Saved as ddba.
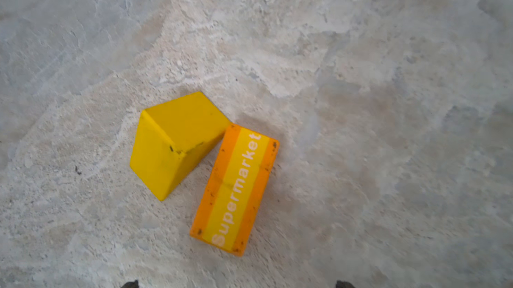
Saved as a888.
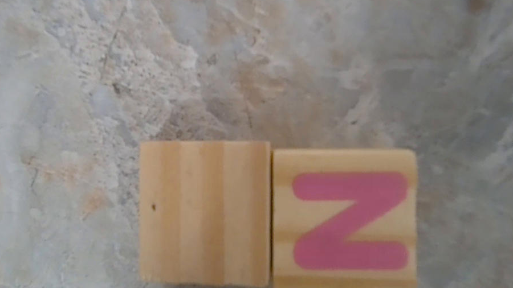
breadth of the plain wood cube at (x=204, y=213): 2.9 cm
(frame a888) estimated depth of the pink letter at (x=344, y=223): 8.2 cm
